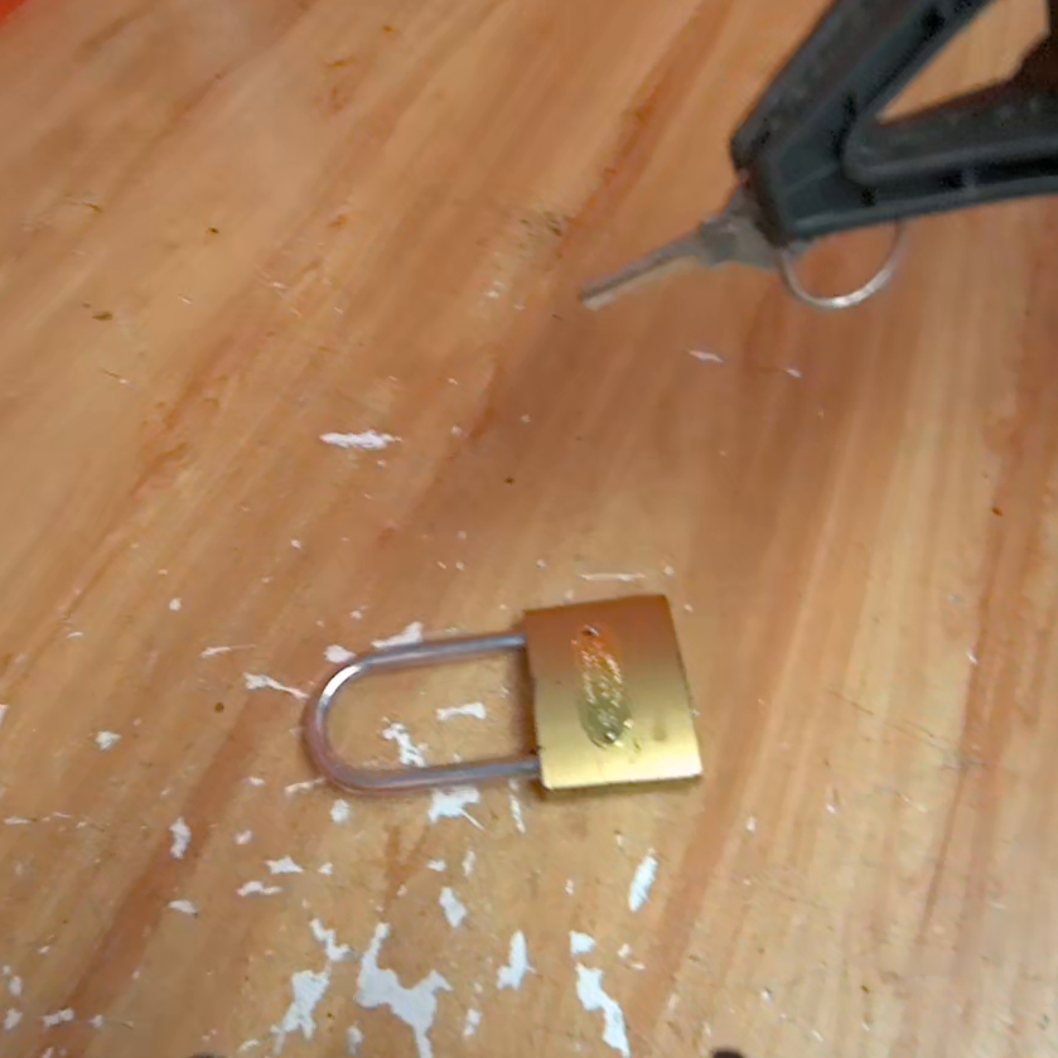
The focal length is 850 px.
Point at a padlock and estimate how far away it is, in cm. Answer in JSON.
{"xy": [616, 718], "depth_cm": 24.4}
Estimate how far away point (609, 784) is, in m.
0.24
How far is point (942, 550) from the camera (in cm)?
27.7
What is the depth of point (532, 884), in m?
0.24
